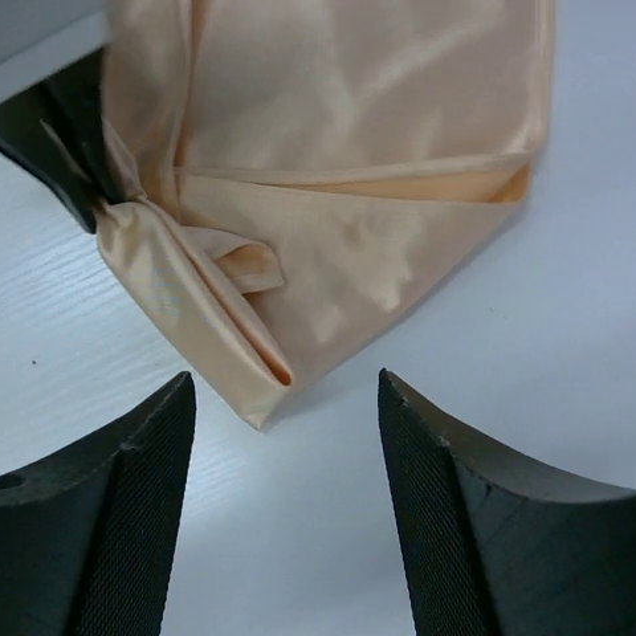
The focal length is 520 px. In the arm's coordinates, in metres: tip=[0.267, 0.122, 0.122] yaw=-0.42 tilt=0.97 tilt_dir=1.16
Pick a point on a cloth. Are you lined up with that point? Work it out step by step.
Cloth: pixel (317, 153)
Spot straight below the gripper: (287, 385)
Error right in the picture ≈ 0.015 m
Error up in the picture ≈ 0.118 m
Picture right, in the arm's axes = (cos(yaw), sin(yaw)) = (cos(-0.42), sin(-0.42)) = (0.913, -0.408)
Picture up, in the arm's axes = (-sin(yaw), cos(yaw)) = (0.408, 0.913)
Move = error right × picture right + error up × picture up = 0.015 × (0.913, -0.408) + 0.118 × (0.408, 0.913) = (0.062, 0.102) m
Goal = tip + move = (0.267, 0.122) + (0.062, 0.102) = (0.329, 0.224) m
Length of the move = √(0.062² + 0.102²) = 0.119 m
Lined up (within 0.02 m)? 0.119 ≥ 0.02, so no
